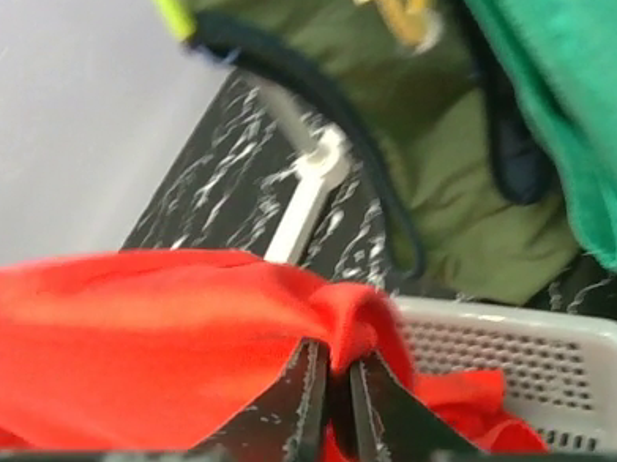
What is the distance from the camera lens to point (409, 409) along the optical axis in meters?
0.092

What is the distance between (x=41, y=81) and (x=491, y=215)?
639 mm

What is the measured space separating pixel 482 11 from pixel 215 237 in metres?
0.569

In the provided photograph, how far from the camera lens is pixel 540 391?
0.432 metres

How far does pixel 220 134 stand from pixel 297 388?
33.01 inches

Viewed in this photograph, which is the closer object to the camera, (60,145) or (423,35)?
(423,35)

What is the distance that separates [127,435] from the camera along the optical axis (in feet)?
0.586

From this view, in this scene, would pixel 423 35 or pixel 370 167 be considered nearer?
pixel 423 35

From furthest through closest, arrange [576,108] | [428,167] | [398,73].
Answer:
[428,167] → [398,73] → [576,108]

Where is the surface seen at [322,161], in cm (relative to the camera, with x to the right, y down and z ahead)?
(1.7, -7.9, 71.3)

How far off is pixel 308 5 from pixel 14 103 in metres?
0.583

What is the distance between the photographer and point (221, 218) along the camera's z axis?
803 millimetres

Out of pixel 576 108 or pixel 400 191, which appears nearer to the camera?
pixel 576 108

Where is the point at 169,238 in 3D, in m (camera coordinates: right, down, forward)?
(-0.184, 0.011, 0.838)

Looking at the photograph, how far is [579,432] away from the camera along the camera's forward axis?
42.6 centimetres

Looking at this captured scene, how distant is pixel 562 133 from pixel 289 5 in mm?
174

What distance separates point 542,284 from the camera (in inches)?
19.68

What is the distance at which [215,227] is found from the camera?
798 millimetres

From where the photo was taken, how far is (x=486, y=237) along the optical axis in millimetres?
512

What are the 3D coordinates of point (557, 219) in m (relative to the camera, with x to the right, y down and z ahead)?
(0.208, -0.009, 0.504)

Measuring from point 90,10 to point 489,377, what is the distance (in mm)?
751

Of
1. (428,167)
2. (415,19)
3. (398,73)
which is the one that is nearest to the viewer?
(415,19)

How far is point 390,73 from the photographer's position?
44.7 cm
